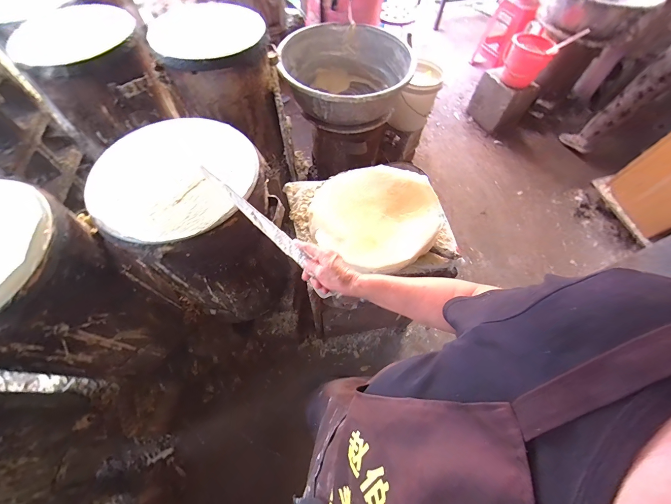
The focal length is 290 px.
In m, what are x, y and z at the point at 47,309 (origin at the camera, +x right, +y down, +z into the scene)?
(-0.614, 0.123, 0.613)

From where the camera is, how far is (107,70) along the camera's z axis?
922 mm

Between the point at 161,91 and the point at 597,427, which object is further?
the point at 161,91

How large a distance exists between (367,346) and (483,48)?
2429mm

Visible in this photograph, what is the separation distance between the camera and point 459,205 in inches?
66.79

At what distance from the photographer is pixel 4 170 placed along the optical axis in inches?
41.18

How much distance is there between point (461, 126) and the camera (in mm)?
2084

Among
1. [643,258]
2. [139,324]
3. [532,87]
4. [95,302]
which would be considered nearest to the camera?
[95,302]

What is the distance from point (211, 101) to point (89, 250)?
62.7 cm

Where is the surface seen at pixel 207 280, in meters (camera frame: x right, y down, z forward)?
(-0.340, 0.075, 0.767)

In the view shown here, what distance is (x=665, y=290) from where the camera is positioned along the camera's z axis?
7.03 inches

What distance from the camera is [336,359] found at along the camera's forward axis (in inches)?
52.72

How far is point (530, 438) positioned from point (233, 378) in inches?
51.58

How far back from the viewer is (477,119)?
2.093 meters

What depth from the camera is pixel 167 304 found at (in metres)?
1.012

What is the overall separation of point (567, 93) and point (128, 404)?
10.448ft

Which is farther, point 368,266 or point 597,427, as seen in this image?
point 368,266

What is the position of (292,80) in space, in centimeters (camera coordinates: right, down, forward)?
(-16.8, -66.6, 111.6)

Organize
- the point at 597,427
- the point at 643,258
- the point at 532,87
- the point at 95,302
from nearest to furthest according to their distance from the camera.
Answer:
the point at 597,427 → the point at 95,302 → the point at 643,258 → the point at 532,87

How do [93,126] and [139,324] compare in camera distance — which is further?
[93,126]

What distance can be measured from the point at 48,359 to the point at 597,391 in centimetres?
98.8

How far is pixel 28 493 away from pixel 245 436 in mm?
634

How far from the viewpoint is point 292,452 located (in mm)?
1154
